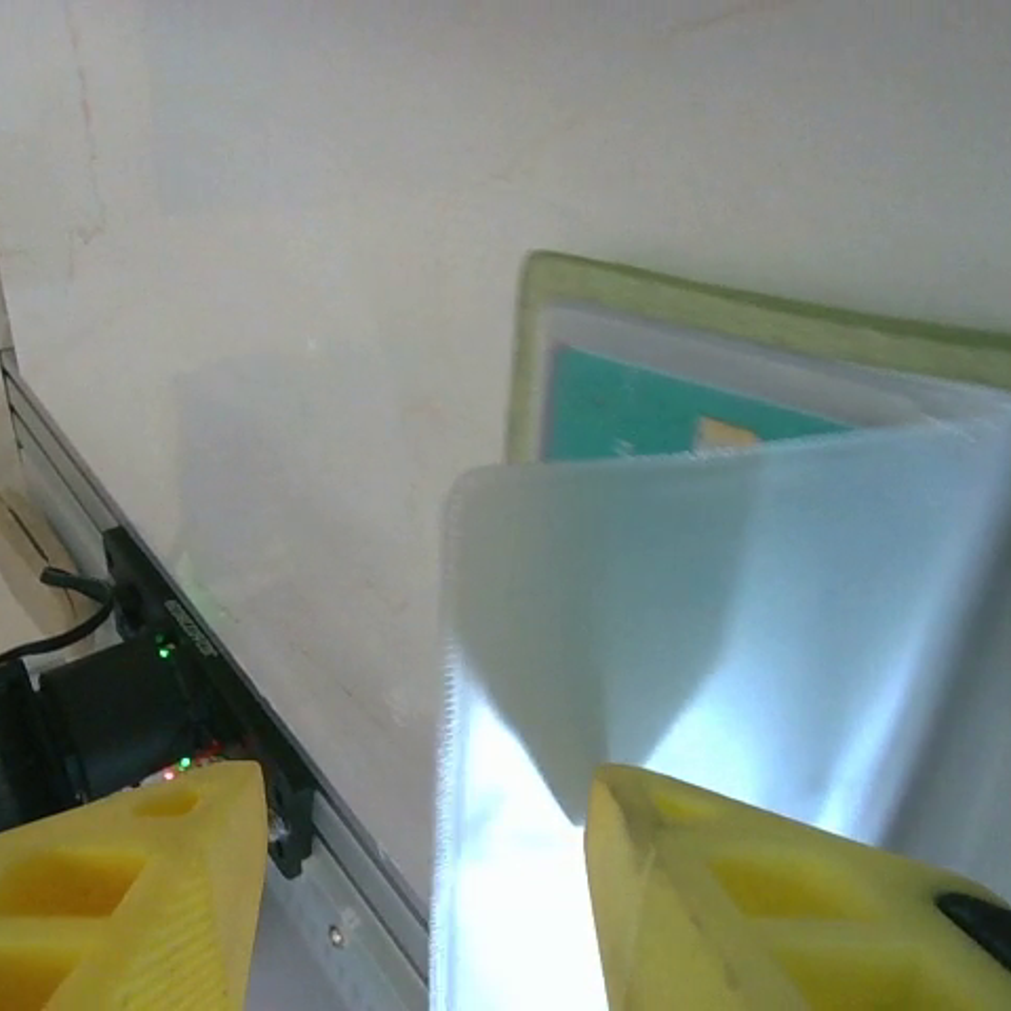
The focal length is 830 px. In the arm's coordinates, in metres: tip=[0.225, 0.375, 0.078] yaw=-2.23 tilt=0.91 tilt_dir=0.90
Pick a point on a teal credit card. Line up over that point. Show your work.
Teal credit card: pixel (613, 409)
Going straight down, the gripper lands at: (528, 742)
Error right in the image ~ -0.026 m, ignoring height (the point only appears right of the landing spot because of the viewpoint)
Error up in the image ~ 0.028 m
Image right, in the arm's axes = (cos(yaw), sin(yaw)) = (cos(-2.23), sin(-2.23)) = (-0.612, -0.790)
Image up, in the arm's axes = (-sin(yaw), cos(yaw)) = (0.790, -0.612)
Move = error right * image right + error up * image up = -0.026 * (-0.612, -0.790) + 0.028 * (0.790, -0.612) = (0.038, 0.003) m
New position = tip + move = (0.225, 0.375) + (0.038, 0.003) = (0.263, 0.378) m
Distance to move = sqrt(0.038**2 + 0.003**2) = 0.038 m
Lined up already (within 0.02 m)? 0.038 >= 0.02, so no
